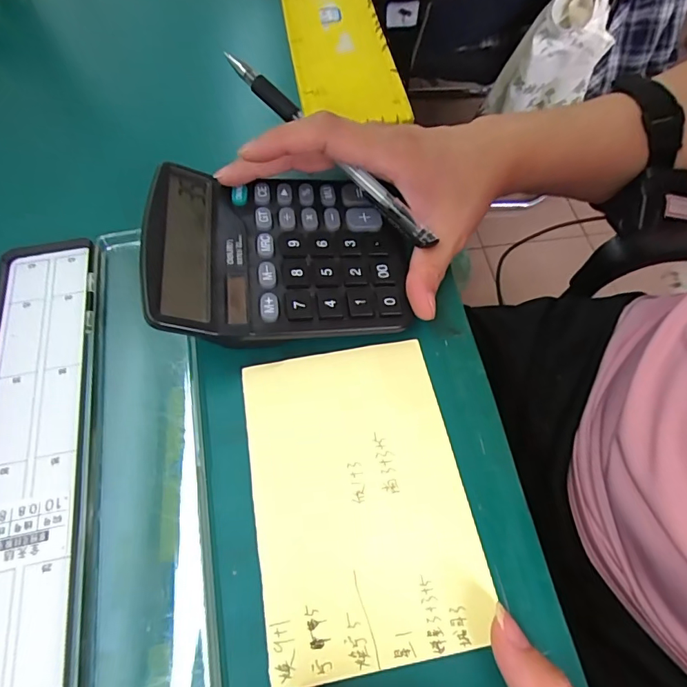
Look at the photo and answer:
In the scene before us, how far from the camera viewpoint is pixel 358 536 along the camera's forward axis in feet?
0.708

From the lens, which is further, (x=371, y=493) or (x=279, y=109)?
(x=279, y=109)

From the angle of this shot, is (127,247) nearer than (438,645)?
No

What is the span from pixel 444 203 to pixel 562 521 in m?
0.280

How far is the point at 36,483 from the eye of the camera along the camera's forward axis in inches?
8.82

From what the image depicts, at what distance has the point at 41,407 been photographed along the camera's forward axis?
24.3cm

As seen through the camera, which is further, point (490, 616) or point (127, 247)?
point (127, 247)

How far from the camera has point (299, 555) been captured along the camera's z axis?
0.693 feet

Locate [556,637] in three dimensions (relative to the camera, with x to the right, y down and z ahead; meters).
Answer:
(0.091, 0.125, 0.195)

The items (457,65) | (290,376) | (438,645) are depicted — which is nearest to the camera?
(438,645)

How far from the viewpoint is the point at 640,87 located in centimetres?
31.9

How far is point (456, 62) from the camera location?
3.262 ft

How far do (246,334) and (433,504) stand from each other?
0.419 feet

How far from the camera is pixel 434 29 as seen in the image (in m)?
0.900

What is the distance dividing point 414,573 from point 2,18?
2.070ft

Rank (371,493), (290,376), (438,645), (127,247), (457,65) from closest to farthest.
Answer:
(438,645) → (371,493) → (290,376) → (127,247) → (457,65)

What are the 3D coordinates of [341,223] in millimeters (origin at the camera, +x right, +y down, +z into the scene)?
(-1, -75, 287)

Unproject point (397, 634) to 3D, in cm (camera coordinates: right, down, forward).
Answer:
(2.3, 12.5, 19.7)

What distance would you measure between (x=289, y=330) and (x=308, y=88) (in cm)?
22.3

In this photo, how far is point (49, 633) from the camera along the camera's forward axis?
0.639 ft

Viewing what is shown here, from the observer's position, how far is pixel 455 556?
8.30 inches

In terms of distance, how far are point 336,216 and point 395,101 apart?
0.433ft

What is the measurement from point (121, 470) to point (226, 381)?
0.073 meters
